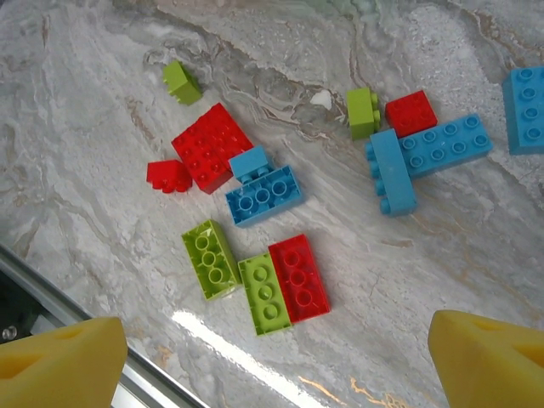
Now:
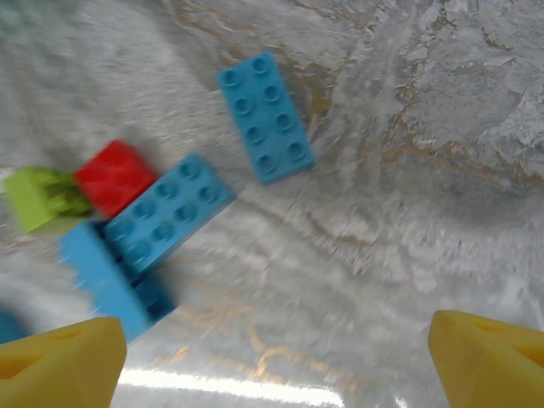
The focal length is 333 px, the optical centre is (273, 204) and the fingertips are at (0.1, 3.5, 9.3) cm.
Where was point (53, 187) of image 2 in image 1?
[376, 105]
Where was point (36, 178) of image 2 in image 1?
[371, 95]
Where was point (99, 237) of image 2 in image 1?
[398, 142]
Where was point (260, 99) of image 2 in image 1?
[542, 92]
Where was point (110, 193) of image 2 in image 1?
[408, 121]
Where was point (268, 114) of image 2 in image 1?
out of view
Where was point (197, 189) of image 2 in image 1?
[473, 136]
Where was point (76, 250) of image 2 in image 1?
[381, 144]
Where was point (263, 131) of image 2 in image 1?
[539, 112]
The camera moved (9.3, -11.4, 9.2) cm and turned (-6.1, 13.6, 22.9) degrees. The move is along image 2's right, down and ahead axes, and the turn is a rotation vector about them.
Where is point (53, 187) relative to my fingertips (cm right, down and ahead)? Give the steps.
Match in image 1: (376, 105)
Lens distortion: small
Corrected for the turn = (376, 105) rotated by (6.1, -13.6, -22.9) degrees = (245, 52)
Shift in x = 245 - 53 = 192 px
Pixels from centre = 245 - 273 = -28 px
Depth = (focal length * move right - pixels from centre * move ahead) / shift = (333 * 9.3 - (-28) * 9.2) / 192 = (3096.9 - (-257.6)) / 192 = 3354.5 / 192 = 17.5 cm
Right of the camera = (x - centre x) * depth / focal length = (53 - 273) * 17.5 / 333 = -11.6 cm
Down from the camera = (y - centre y) * depth / focal length = (187 - 204) * 17.5 / 333 = -0.9 cm
From the fingertips = (right, down, depth) - fingertips = (-11.6, -0.9, 17.5) - (0.1, 3.5, 9.3) = (-11.7, -4.4, 8.2) cm
Between the fingers? no
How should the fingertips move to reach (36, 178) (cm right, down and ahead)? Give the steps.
Match in image 1: (371, 95)
Lens distortion: small
Corrected for the turn = (371, 95) rotated by (6.1, -13.6, -22.9) degrees = (236, 43)
Shift in x = 236 - 36 = 200 px
Pixels from centre = 236 - 273 = -37 px
Depth = (focal length * move right - pixels from centre * move ahead) / shift = (333 * 9.3 - (-37) * 9.2) / 200 = (3096.9 - (-340.4)) / 200 = 3437.3 / 200 = 17.2 cm
Right of the camera: about -12.4 cm
Down from the camera: about -1.3 cm
From the fingertips = (right, down, depth) - fingertips = (-12.4, -1.3, 17.2) - (0.1, 3.5, 9.3) = (-12.5, -4.8, 7.9) cm
Between the fingers? no
